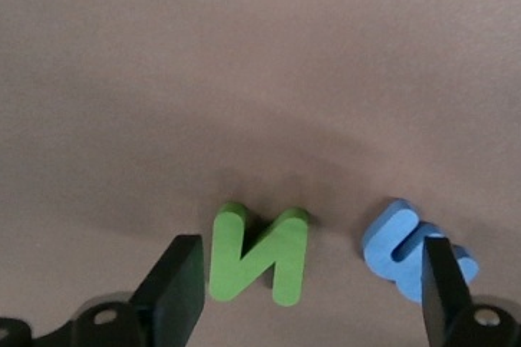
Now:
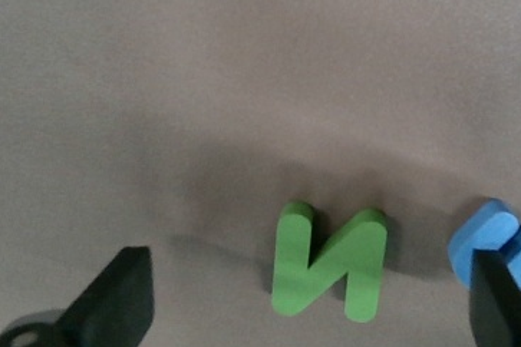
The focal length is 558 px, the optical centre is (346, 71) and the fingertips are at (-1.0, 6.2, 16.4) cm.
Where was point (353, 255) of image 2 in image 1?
[280, 247]
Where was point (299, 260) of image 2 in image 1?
[233, 252]
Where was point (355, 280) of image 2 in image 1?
[281, 269]
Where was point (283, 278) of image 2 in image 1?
[219, 268]
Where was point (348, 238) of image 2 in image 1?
[275, 232]
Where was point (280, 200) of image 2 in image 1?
[217, 201]
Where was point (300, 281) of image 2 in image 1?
[234, 271]
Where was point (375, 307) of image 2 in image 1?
[298, 293]
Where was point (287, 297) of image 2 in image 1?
[223, 285]
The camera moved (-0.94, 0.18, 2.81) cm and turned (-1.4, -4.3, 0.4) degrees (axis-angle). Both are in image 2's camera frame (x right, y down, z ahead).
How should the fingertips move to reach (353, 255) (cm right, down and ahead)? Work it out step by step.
Same point in image 1: (280, 247)
Lens distortion: small
Corrected for the turn = (280, 247) rotated by (1.4, 4.3, -0.4) degrees = (324, 231)
Shift in x = 324 - 353 = -29 px
Pixels from centre = 324 - 346 = -22 px
Depth = (focal length * move right - pixels from centre * move ahead) / shift = (558 * (-0.94) - (-22) * 2.81) / (-29) = (-524.52 - (-61.82)) / (-29) = -462.7 / (-29) = 16.0 cm
Right of the camera = (x - centre x) * depth / focal length = (353 - 346) * 16.0 / 558 = 0.2 cm
Down from the camera = (y - centre y) * depth / focal length = (255 - 71) * 16.0 / 558 = 5.3 cm
Offset = (right, down, depth) - fingertips = (0.2, 5.3, 16.0) - (-1.0, 6.2, 16.4) = (1.2, -0.9, -0.4) cm
If I closed now, would that point be between the fingertips? yes
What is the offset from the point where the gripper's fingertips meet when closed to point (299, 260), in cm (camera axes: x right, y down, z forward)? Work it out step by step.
Same point in image 1: (233, 252)
Lens distortion: small
Corrected for the turn = (233, 252) rotated by (1.4, 4.3, -0.4) degrees = (278, 236)
Shift in y = 236 - 260 = -24 px
Pixels from centre = 236 - 71 = 165 px
Depth = (focal length * move down - pixels from centre * move ahead) / shift = (558 * 0.18 - 165 * 2.81) / (-24) = (100.44 - 463.65) / (-24) = -363.21 / (-24) = 15.1 cm
Right of the camera = (x - centre x) * depth / focal length = (299 - 346) * 15.1 / 558 = -1.3 cm
Down from the camera = (y - centre y) * depth / focal length = (260 - 71) * 15.1 / 558 = 5.1 cm
Offset = (right, down, depth) - fingertips = (-1.3, 5.1, 15.1) - (-1.0, 6.2, 16.4) = (-0.3, -1.1, -1.3) cm
If I closed now, would that point be between the fingertips? maybe
